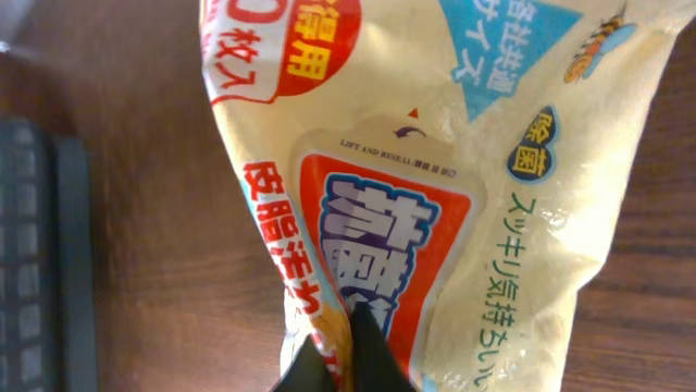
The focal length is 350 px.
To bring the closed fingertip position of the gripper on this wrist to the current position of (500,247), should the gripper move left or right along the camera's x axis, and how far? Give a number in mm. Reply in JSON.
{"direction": "right", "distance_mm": 45}

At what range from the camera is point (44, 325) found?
32.0cm

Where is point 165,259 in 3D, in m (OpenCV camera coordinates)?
(-0.140, 0.048, 0.266)

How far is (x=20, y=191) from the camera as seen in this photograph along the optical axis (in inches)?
12.55

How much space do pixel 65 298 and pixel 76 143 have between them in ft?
0.523

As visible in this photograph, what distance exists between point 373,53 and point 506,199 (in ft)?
0.186

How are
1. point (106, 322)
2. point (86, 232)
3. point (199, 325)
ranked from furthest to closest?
point (86, 232) → point (106, 322) → point (199, 325)

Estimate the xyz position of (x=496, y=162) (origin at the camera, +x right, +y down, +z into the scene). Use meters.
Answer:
(0.043, -0.010, 0.103)

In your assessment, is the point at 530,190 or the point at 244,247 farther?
the point at 244,247

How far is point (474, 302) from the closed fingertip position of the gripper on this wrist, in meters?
0.038

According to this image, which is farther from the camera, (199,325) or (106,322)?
(106,322)

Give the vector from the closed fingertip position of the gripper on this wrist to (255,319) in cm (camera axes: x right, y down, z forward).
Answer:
(-5.3, 3.6, 10.6)

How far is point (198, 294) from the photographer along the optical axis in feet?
0.781

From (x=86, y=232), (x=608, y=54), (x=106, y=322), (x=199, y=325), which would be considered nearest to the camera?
(x=608, y=54)

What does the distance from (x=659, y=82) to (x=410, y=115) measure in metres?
0.067

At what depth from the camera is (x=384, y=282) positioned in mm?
93

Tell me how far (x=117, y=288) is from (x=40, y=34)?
1.362 feet

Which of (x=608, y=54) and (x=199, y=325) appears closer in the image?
(x=608, y=54)

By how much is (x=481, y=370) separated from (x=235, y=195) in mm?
162

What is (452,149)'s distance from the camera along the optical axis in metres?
0.103

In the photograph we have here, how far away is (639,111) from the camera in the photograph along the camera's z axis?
0.095 meters

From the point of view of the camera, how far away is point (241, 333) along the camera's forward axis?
209 millimetres

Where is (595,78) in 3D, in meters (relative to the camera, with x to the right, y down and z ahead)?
(0.067, -0.032, 0.096)

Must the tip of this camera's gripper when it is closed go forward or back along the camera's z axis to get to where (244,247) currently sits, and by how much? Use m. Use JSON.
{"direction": "forward", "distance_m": 0.112}

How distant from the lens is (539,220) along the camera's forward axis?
0.332 feet

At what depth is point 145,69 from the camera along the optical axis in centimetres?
28.9

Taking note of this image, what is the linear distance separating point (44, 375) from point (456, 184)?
40.9 cm
